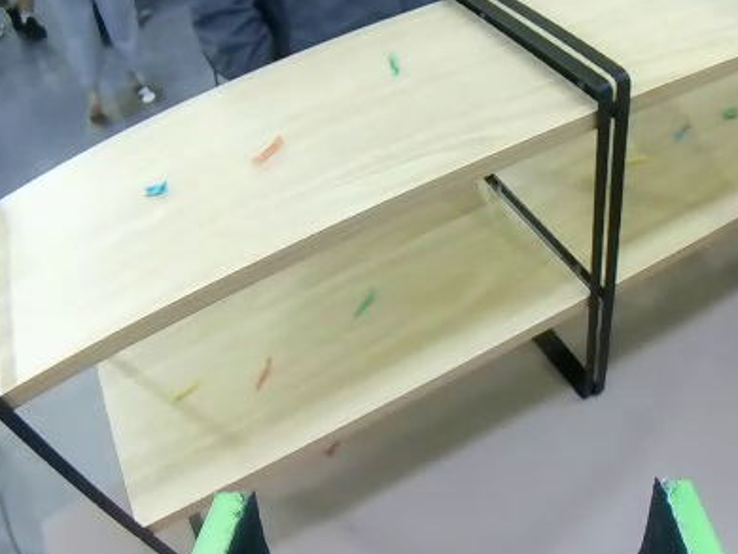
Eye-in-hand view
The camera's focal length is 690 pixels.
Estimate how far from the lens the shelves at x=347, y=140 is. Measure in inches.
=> 16.8 inches
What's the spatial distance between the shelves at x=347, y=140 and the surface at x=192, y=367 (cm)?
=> 25.4 centimetres
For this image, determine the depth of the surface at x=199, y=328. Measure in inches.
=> 23.5 inches
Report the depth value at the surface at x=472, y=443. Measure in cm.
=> 64.0 centimetres
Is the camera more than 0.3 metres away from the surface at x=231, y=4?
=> Yep
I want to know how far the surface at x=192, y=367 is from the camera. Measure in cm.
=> 56.7 centimetres
